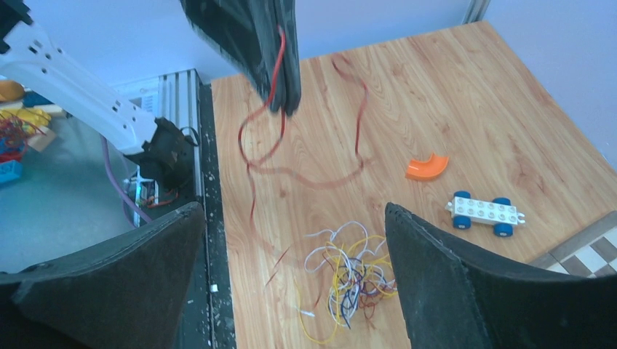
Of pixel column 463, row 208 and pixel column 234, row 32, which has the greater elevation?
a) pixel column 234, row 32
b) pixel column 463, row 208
a)
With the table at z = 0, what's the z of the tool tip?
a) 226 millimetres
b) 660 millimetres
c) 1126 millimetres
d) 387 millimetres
d)
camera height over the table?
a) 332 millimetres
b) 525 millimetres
b)
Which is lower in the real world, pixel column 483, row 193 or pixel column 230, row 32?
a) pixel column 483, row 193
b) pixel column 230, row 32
a)
